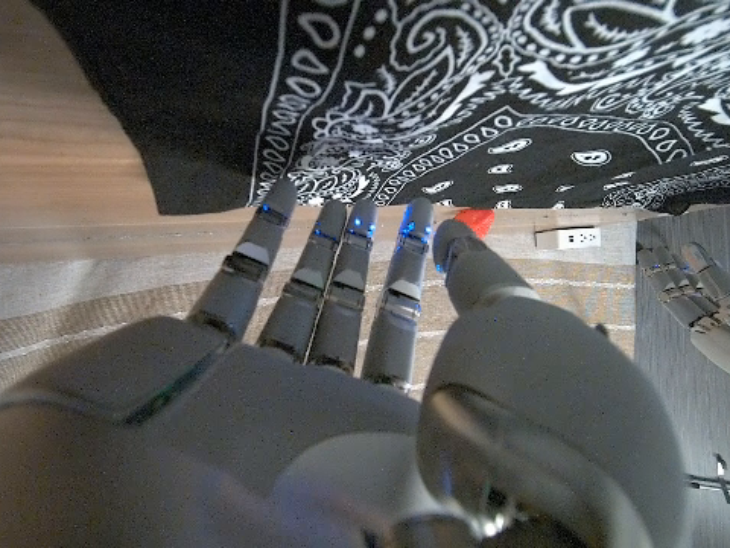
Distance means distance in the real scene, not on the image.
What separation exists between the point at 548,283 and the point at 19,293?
3.750ft

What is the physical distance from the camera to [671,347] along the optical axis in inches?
50.55

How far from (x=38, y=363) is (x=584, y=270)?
4.082ft

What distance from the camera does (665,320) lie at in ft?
4.198

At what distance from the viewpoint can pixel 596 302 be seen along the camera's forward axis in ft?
3.127

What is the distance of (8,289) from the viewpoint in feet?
1.910

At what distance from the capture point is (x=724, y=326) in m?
0.352

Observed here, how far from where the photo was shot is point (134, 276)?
0.631m

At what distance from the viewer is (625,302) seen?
96.6 centimetres

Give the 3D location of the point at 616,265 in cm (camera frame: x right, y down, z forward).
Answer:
(72.5, -2.1, 95.5)

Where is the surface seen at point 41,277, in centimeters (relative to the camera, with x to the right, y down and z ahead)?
(-55.5, 0.7, 59.5)

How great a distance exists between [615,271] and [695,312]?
26.85 inches

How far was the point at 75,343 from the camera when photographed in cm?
60.6

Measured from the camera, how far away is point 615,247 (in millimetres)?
951

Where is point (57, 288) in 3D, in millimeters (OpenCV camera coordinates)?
(-535, 24, 600)
